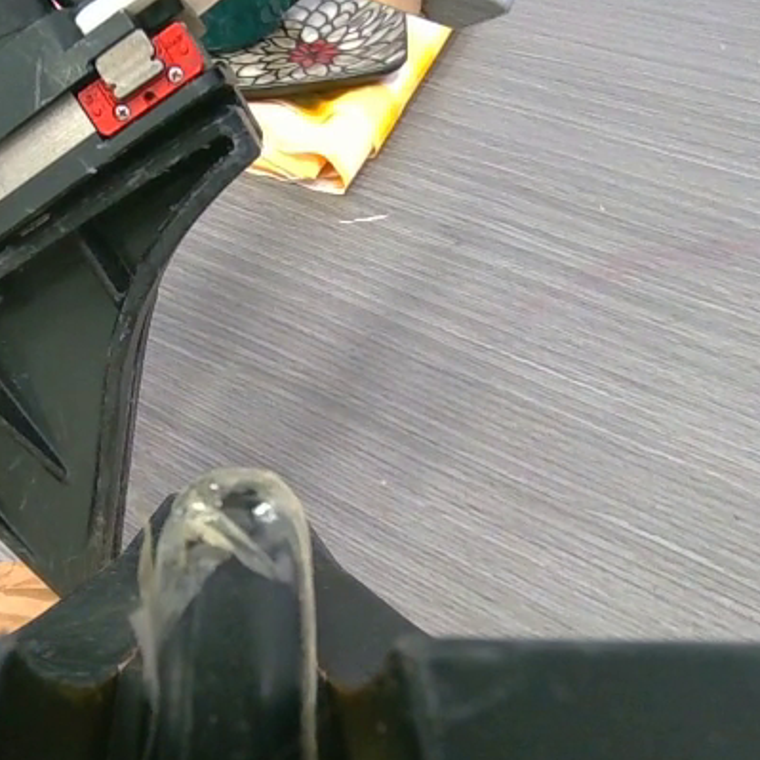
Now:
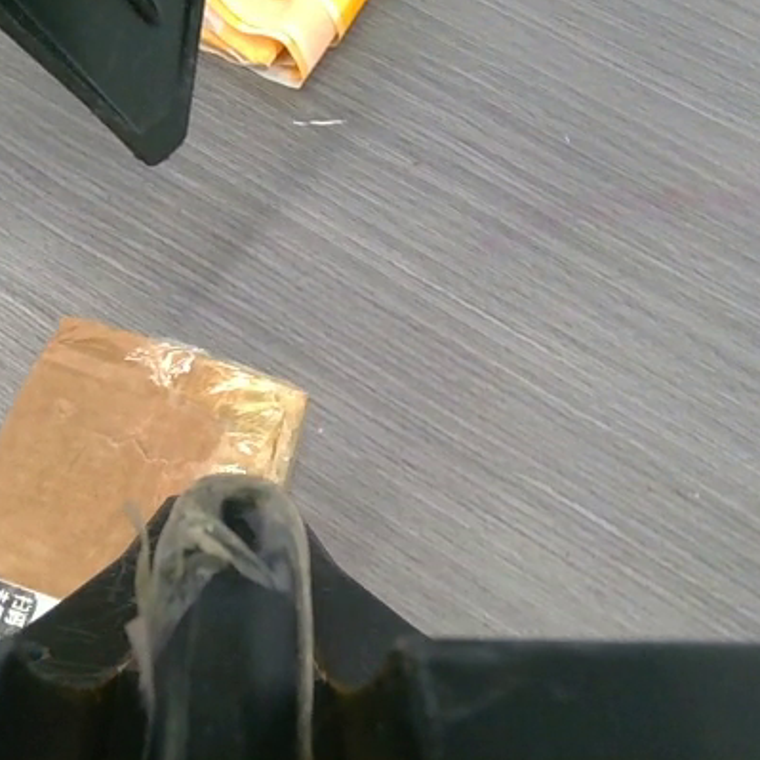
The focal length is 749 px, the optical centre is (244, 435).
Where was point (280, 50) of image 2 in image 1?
[324, 164]
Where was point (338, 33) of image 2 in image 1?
[374, 147]
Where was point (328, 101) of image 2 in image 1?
[371, 202]
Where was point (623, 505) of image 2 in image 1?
[710, 535]
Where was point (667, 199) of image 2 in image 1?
[712, 248]
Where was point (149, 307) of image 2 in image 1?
[215, 385]
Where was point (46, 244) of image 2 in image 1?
hidden
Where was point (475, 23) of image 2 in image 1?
[501, 125]
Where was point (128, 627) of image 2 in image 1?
on the gripper
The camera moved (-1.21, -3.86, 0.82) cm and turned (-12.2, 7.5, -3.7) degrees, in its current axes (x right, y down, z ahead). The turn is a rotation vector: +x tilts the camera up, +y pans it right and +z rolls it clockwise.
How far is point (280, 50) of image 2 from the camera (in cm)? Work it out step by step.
Same point in image 1: (324, 164)
Lens distortion: small
With the camera's turn undone = (324, 164) rotated by (12.2, -7.5, 3.7) degrees = (253, -28)
Parallax in y = -28 - 50 = -78 px
Pixels from centre = -28 - 435 = -463 px
Depth = (focal length * move down - pixels from centre * move ahead) / parallax = (749 * (-3.86) - (-463) * 0.82) / (-78) = (-2891.14 - (-379.66)) / (-78) = -2511.48 / (-78) = 32.2 cm
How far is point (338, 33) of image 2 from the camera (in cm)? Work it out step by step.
Same point in image 1: (374, 147)
Lens distortion: small
With the camera's turn undone = (374, 147) rotated by (12.2, -7.5, 3.7) degrees = (309, -42)
Parallax in y = -42 - 33 = -75 px
Pixels from centre = -42 - 435 = -477 px
Depth = (focal length * move down - pixels from centre * move ahead) / parallax = (749 * (-3.86) - (-477) * 0.82) / (-75) = (-2891.14 - (-391.14)) / (-75) = -2500 / (-75) = 33.3 cm
